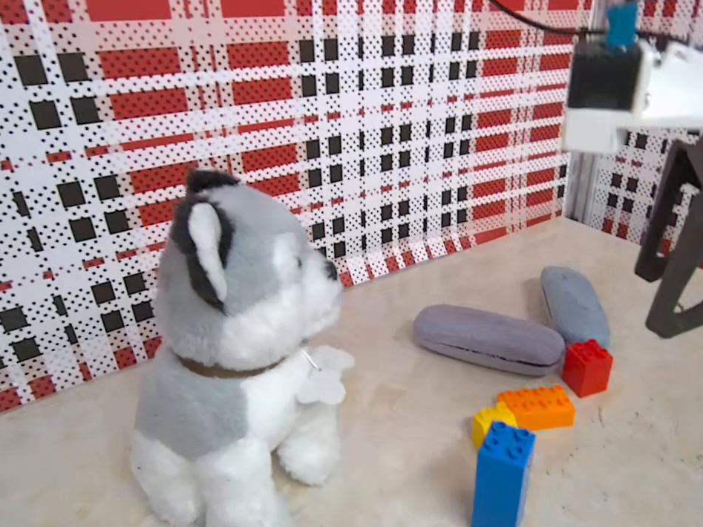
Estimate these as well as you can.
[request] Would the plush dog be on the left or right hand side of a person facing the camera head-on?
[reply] right
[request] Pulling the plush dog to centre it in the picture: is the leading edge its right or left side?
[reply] right
